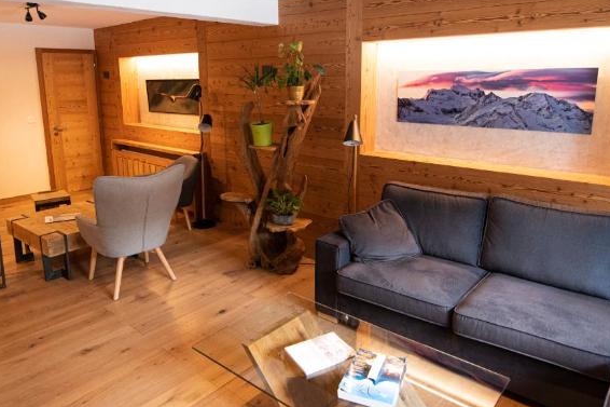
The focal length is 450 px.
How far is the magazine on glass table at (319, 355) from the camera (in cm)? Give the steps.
Edge pixels: (294, 363), (349, 345)
Real span ≈ 26.6 cm
Span in the image = √((349 − 294)² + (363 − 345)²) = 58 px
Depth = focal length × real span / span in the image = 450 × 26.6 / 58 = 206.4 cm
